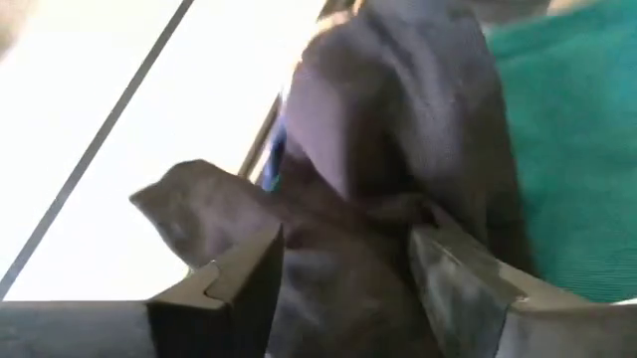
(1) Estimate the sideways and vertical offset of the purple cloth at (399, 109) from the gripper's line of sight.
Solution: Right: 16 mm, up: 41 mm
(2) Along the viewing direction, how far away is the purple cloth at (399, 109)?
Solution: 105 mm
